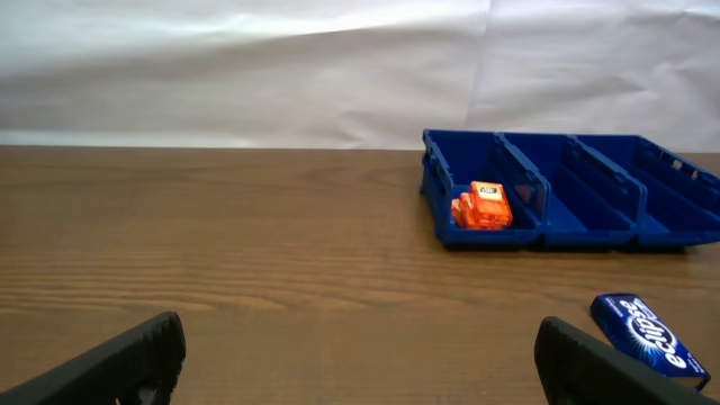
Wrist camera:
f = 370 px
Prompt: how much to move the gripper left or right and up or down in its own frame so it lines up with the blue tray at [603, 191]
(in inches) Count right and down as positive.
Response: [+10.5, +3.9]

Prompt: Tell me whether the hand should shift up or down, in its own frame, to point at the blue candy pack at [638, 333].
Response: down

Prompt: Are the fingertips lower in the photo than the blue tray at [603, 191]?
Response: yes

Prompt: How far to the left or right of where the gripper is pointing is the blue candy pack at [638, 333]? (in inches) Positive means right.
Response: +8.2

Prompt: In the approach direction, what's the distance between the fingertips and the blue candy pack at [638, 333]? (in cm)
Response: 14.3

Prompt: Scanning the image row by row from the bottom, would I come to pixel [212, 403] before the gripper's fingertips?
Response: yes

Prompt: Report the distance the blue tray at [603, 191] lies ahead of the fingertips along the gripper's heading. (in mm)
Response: 323

